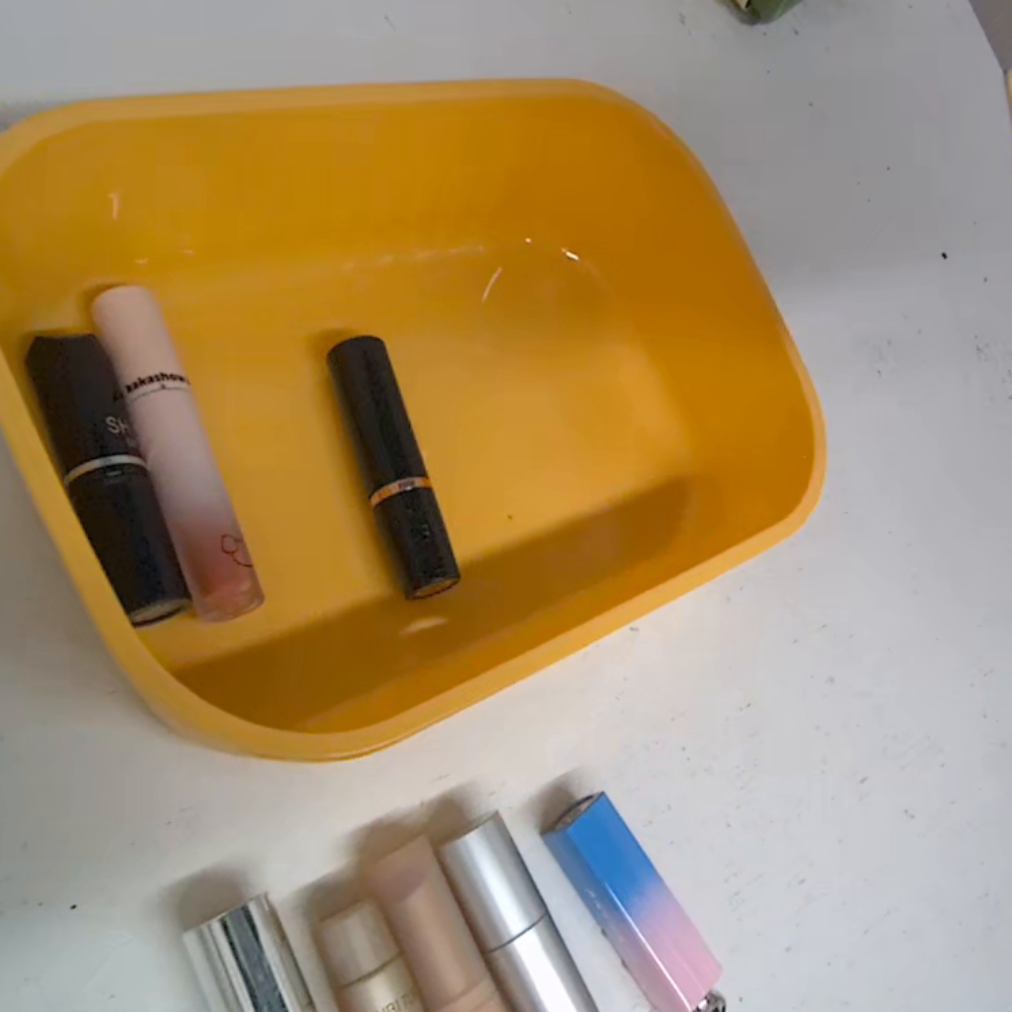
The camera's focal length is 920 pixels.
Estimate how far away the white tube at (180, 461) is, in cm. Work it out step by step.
Actual size ≈ 9.3 cm
Edge pixels: (118, 287), (235, 615)
Size in pixels = √((235 − 118)² + (615 − 287)²) = 348 px
Depth = focal length × actual size / size in pixels = 920 × 9.3 / 348 = 24.6 cm
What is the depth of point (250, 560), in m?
0.257
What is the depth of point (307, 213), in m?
0.291
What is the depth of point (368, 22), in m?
0.359
